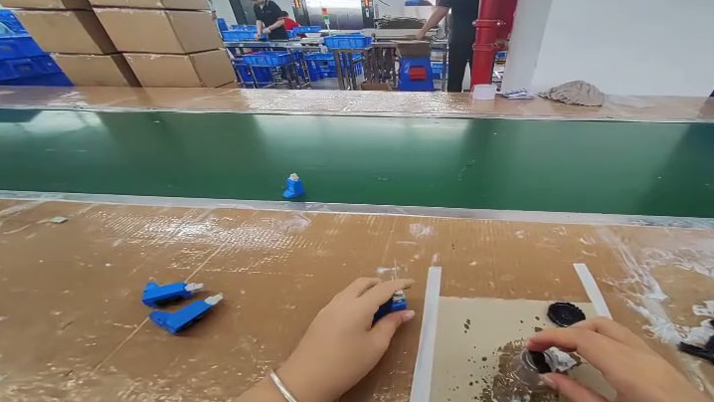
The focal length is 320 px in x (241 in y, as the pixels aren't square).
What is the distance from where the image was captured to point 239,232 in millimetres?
501

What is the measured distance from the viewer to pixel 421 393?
24.9cm

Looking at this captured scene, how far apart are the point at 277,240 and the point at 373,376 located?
26.4 centimetres

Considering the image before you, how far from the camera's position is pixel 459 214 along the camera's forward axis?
0.475 metres

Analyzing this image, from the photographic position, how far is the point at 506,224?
1.408 feet

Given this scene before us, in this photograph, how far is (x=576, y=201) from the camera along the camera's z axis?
59.13 inches

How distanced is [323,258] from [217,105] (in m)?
1.047

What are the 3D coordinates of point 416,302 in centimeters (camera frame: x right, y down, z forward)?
(6.5, 14.5, 33.2)

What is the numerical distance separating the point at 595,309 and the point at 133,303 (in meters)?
0.504

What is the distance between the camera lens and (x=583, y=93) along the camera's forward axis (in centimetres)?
96.8

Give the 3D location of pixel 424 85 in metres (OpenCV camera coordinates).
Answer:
(0.694, -1.543, 3.189)

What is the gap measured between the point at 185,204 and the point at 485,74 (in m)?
1.739

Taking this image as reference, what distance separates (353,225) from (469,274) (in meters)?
0.192

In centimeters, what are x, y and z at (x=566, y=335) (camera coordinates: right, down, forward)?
(13.7, 11.8, 18.3)

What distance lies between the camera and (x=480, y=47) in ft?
5.332

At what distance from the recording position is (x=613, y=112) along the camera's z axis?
3.086 ft

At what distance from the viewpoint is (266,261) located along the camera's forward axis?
1.413 feet
